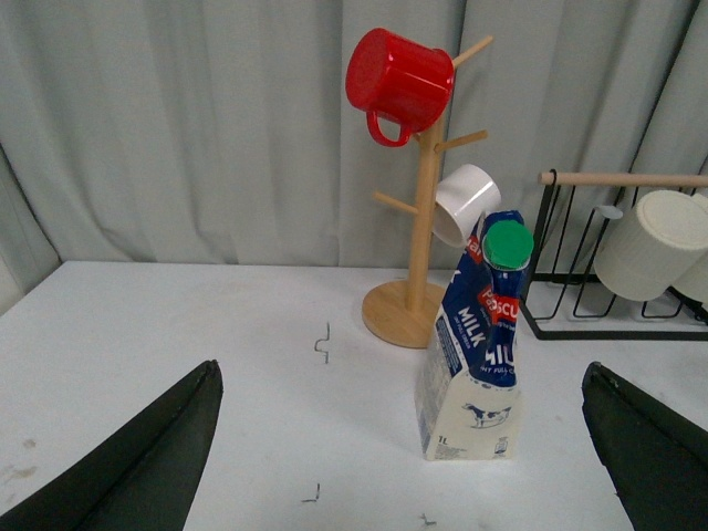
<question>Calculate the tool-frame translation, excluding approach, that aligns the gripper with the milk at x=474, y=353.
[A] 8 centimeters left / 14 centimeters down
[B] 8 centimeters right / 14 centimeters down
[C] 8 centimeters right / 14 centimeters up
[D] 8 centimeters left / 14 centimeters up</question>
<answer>B</answer>
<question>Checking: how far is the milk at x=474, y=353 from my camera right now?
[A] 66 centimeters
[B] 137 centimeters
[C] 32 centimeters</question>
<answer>C</answer>
